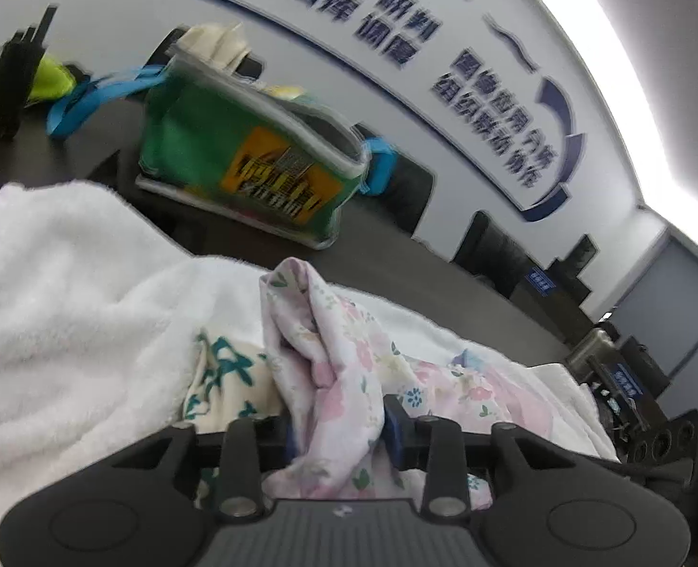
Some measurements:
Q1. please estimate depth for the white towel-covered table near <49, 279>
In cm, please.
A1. 11.7 cm.

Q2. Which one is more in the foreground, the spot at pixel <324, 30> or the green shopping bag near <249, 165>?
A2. The green shopping bag near <249, 165>.

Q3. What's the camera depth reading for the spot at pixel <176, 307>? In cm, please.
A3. 18.4 cm.

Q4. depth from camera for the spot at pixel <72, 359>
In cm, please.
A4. 11.7 cm.

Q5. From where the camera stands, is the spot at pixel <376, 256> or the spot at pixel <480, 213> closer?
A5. The spot at pixel <376, 256>.

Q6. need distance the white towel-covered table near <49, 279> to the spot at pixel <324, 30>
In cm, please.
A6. 235.3 cm.

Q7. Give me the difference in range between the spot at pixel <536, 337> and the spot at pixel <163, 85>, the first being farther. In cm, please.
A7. 73.8 cm.

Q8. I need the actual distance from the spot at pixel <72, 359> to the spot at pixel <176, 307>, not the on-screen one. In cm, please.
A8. 7.4 cm.

